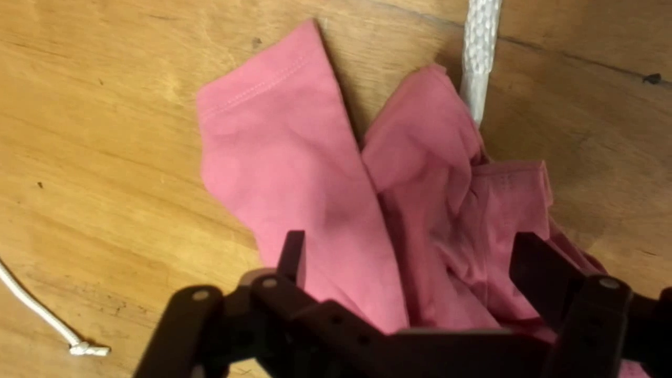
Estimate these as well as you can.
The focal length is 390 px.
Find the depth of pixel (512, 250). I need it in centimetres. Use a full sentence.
Looking through the camera, pixel (512, 250) is about 16.1 cm away.
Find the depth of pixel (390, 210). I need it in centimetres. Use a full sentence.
Looking through the camera, pixel (390, 210) is about 18.6 cm away.
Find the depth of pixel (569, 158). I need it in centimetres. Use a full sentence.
Looking through the camera, pixel (569, 158) is about 18.3 cm away.
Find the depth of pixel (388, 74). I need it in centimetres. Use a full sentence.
Looking through the camera, pixel (388, 74) is about 18.8 cm away.
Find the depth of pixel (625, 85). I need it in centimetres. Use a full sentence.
Looking through the camera, pixel (625, 85) is about 16.8 cm away.
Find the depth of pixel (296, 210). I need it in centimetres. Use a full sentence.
Looking through the camera, pixel (296, 210) is about 20.1 cm away.
